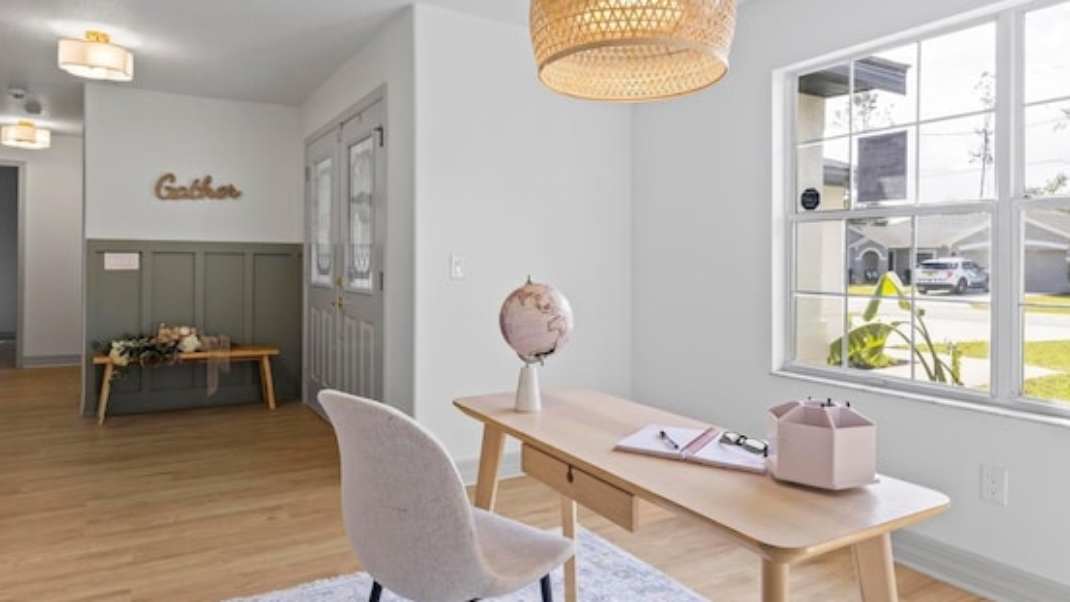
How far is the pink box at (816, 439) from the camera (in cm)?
132.0
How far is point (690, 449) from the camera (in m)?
1.589
